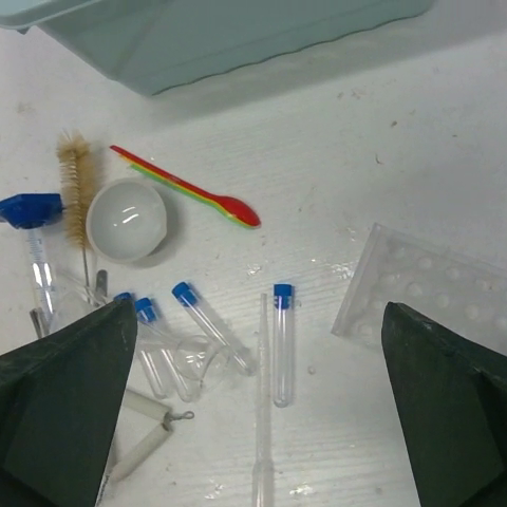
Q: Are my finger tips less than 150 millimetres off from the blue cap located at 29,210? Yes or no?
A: No
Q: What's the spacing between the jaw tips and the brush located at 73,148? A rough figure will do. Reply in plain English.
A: approx 279 millimetres
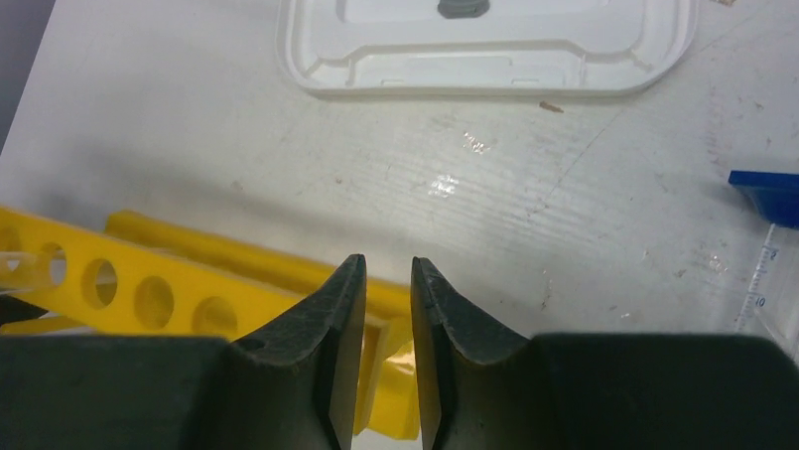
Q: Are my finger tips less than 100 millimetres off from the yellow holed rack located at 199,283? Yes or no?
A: Yes
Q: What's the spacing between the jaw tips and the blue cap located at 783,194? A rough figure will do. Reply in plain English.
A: approx 148 millimetres
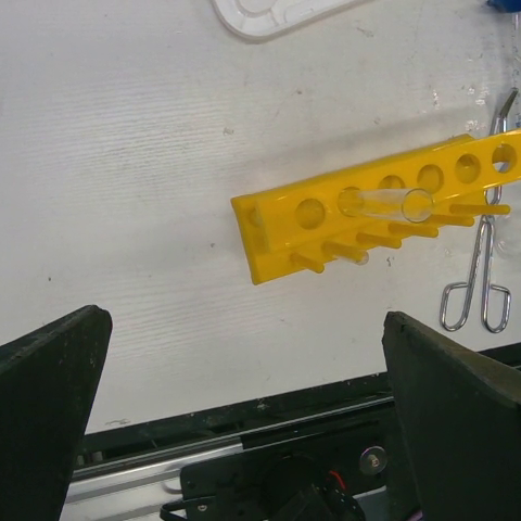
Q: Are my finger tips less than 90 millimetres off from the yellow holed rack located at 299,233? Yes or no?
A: No
